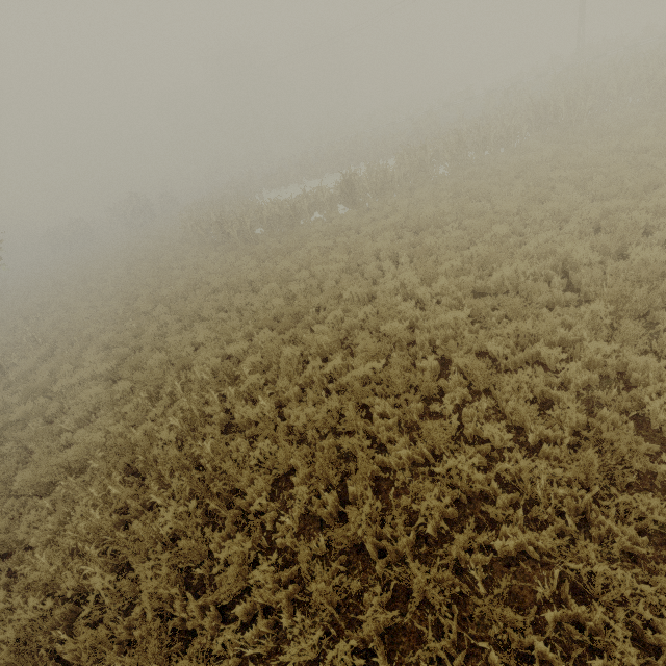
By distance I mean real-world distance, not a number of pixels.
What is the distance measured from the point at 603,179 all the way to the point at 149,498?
14747 millimetres

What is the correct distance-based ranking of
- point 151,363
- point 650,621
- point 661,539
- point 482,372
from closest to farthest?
1. point 650,621
2. point 661,539
3. point 482,372
4. point 151,363

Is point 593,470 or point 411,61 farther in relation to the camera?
point 411,61

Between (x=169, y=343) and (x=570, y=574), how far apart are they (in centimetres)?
1108

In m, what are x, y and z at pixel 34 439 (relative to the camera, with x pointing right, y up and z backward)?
(-7.79, -2.79, -8.70)

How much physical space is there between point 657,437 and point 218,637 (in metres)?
6.41

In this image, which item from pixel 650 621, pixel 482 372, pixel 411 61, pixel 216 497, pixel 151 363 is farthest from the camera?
pixel 411 61

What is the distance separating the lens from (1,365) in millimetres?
13719

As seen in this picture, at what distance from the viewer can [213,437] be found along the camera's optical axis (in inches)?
277

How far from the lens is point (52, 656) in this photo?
469cm

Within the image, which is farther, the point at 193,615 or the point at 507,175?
the point at 507,175

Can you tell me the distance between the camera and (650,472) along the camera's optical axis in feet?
13.9

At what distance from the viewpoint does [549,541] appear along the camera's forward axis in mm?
3861

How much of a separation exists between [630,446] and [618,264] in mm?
4609

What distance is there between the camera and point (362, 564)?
445cm

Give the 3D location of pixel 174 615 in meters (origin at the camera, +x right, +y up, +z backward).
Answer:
(-2.23, -3.98, -4.69)

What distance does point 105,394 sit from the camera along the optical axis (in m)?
9.33

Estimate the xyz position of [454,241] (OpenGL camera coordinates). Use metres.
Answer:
(3.93, 2.95, -10.80)

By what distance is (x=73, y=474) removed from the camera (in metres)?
7.11

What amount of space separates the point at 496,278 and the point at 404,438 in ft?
16.1

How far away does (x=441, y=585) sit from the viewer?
11.9ft

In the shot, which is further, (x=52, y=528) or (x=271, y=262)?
(x=271, y=262)
